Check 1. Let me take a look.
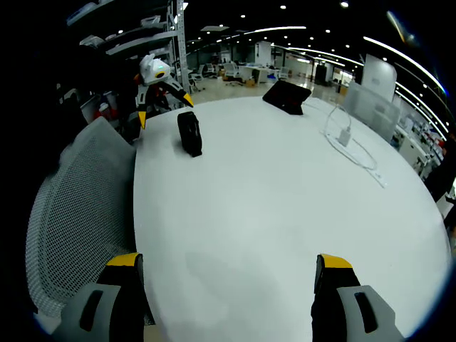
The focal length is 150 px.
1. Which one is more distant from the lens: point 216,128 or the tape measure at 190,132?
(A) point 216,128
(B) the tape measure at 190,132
(A)
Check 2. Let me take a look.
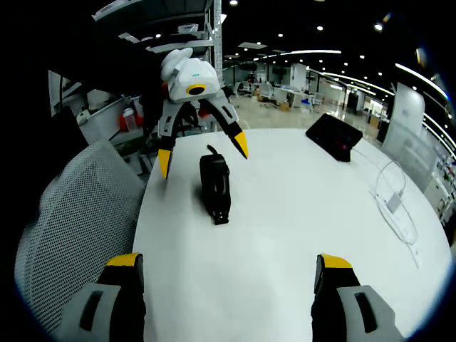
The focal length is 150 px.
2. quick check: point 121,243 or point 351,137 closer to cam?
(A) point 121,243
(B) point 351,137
(A)
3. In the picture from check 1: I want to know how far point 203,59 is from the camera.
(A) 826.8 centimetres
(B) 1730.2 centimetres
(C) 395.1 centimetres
(C)
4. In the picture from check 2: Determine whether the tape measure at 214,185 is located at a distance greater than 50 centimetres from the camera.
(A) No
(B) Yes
(A)
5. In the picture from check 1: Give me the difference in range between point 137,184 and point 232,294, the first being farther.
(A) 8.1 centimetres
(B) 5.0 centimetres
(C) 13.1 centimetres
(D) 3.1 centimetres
(C)
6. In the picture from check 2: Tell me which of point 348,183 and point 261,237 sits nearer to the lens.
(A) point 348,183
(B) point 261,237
(B)
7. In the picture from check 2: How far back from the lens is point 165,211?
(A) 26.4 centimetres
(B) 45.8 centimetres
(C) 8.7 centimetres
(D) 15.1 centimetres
(A)
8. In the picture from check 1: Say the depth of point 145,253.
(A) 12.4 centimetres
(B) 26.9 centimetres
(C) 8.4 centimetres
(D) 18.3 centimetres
(D)
